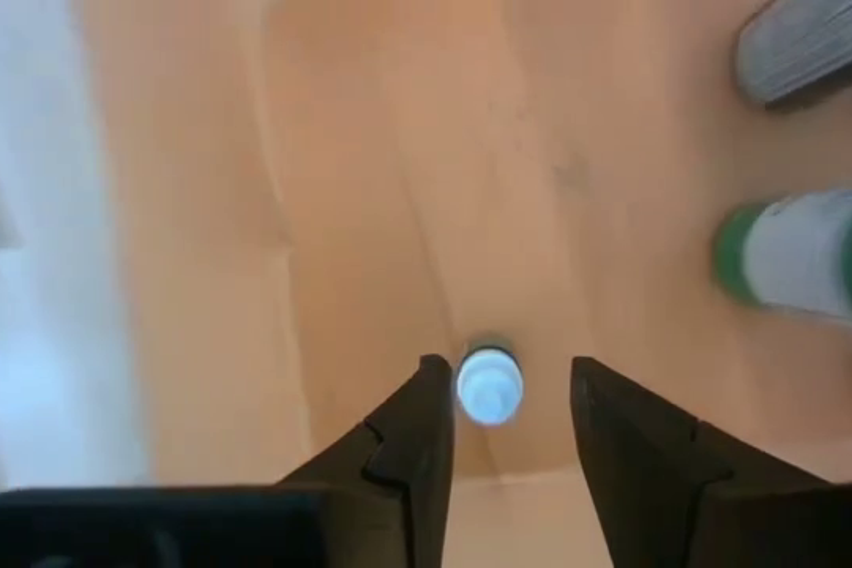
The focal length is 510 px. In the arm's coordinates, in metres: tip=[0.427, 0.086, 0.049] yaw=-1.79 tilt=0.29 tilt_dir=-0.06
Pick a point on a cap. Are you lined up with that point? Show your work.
Cap: pixel (489, 384)
Where the gripper would land: (513, 373)
Error right in the picture ≈ -0.005 m
Error up in the picture ≈ -0.002 m
Picture right, in the arm's axes = (cos(yaw), sin(yaw)) = (cos(-1.79), sin(-1.79)) = (-0.217, -0.976)
Picture up, in the arm's axes = (-sin(yaw), cos(yaw)) = (0.976, -0.217)
Move = error right * picture right + error up * picture up = -0.005 * (-0.217, -0.976) + (-0.002) * (0.976, -0.217) = (-0.001, 0.005) m
New position = tip + move = (0.427, 0.086) + (-0.001, 0.005) = (0.426, 0.091) m
Length of the move = sqrt((-0.001)^2 + 0.005^2) = 0.005 m
Lined up (within 0.02 m)? 0.005 < 0.02, so yes
